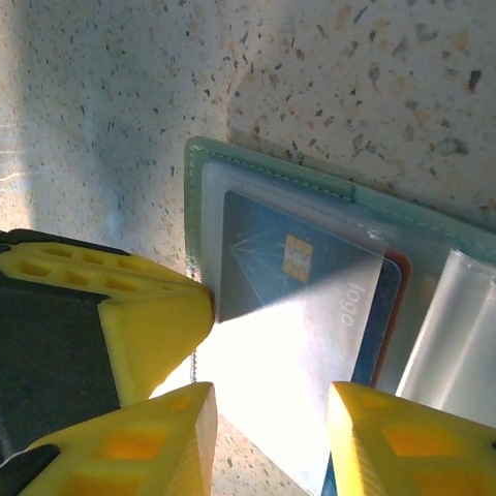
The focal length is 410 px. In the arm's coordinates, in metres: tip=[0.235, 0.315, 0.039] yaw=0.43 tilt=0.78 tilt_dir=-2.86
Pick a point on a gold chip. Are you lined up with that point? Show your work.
Gold chip: at (296, 257)
Going straight down, the gripper lands at: (323, 365)
Error right in the picture ~ -0.009 m
Error up in the picture ~ 0.028 m
Picture right, in the arm's axes = (cos(yaw), sin(yaw)) = (cos(0.43), sin(0.43)) = (0.909, 0.417)
Picture up, in the arm's axes = (-sin(yaw), cos(yaw)) = (-0.417, 0.909)
Move = error right * picture right + error up * picture up = -0.009 * (0.909, 0.417) + 0.028 * (-0.417, 0.909) = (-0.020, 0.022) m
New position = tip + move = (0.235, 0.315) + (-0.020, 0.022) = (0.215, 0.337) m
Distance to move = sqrt((-0.020)**2 + 0.022**2) = 0.030 m
Lined up (within 0.02 m)? 0.030 >= 0.02, so no
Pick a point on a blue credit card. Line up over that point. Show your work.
Blue credit card: at (255, 280)
Going straight down, the gripper lands at: (323, 365)
Error right in the picture ~ -0.024 m
Error up in the picture ~ 0.018 m
Picture right, in the arm's axes = (cos(yaw), sin(yaw)) = (cos(0.43), sin(0.43)) = (0.909, 0.417)
Picture up, in the arm's axes = (-sin(yaw), cos(yaw)) = (-0.417, 0.909)
Move = error right * picture right + error up * picture up = -0.024 * (0.909, 0.417) + 0.018 * (-0.417, 0.909) = (-0.029, 0.006) m
New position = tip + move = (0.235, 0.315) + (-0.029, 0.006) = (0.206, 0.321) m
Distance to move = sqrt((-0.029)**2 + 0.006**2) = 0.030 m
Lined up already (within 0.02 m)? 0.030 >= 0.02, so no
